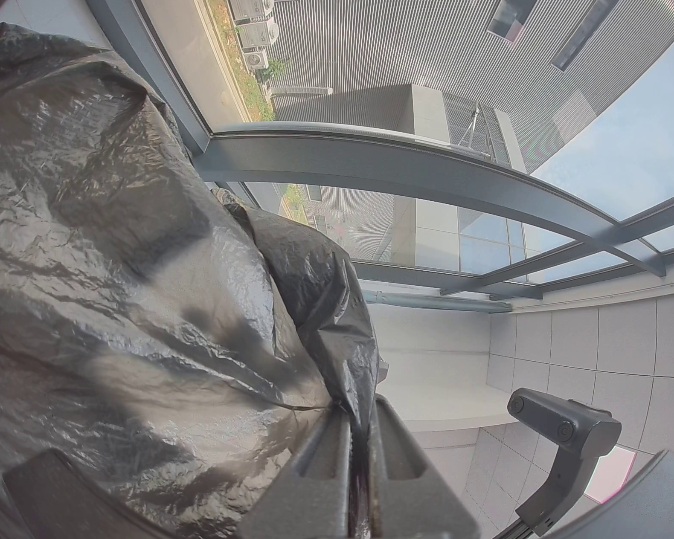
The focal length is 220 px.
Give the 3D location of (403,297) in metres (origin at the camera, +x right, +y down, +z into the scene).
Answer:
(0.836, 0.347, 2.686)

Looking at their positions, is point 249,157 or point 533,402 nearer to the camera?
point 533,402

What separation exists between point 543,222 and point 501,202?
230 mm

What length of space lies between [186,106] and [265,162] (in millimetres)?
310

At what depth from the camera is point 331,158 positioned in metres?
0.644

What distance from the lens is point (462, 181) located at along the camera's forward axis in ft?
2.072

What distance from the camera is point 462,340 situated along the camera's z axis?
299.9cm

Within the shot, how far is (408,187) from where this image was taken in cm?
63.4

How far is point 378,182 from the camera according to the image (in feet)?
2.082

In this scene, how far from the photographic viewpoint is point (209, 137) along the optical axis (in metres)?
0.646

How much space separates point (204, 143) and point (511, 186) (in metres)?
1.074

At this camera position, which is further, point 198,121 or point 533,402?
point 198,121

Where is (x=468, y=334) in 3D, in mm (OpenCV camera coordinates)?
(2036, 995, 3015)

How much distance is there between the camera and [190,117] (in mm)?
535

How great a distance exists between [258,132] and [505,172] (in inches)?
34.42

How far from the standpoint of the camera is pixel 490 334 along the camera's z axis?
3041 mm

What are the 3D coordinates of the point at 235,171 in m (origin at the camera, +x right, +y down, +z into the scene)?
(-0.320, -0.310, 0.639)

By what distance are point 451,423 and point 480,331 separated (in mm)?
1855

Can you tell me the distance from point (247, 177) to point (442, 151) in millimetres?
643

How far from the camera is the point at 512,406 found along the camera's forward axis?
161 millimetres
